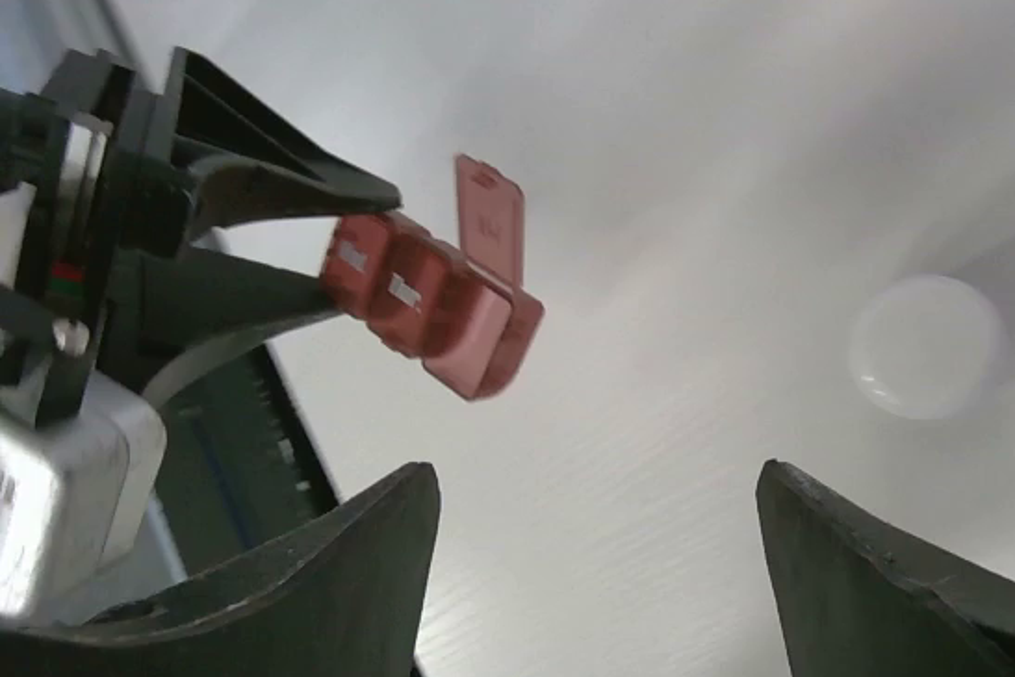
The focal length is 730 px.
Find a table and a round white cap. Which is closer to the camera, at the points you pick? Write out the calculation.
Table: pixel (743, 110), depth ≈ 33.5 cm
Round white cap: pixel (926, 345), depth ≈ 22.8 cm
Comparison: 22.8 < 33.5
Answer: round white cap
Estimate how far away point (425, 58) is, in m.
0.41
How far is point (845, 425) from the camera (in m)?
0.32
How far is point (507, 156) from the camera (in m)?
0.38
